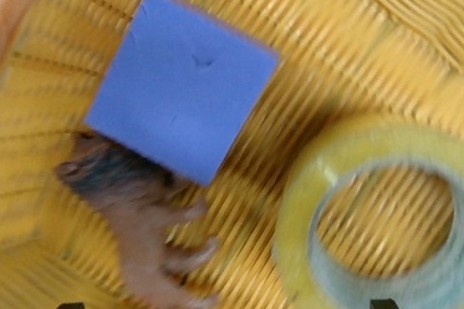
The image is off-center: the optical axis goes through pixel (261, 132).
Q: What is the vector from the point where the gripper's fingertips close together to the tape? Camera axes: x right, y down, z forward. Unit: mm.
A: (103, 16, 62)
